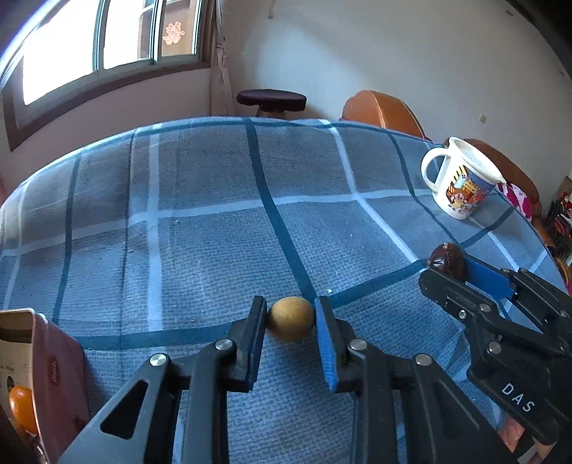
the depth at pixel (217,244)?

0.161 metres.

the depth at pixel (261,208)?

0.192 metres.

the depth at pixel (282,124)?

0.229 metres.

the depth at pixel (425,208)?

0.254 metres.

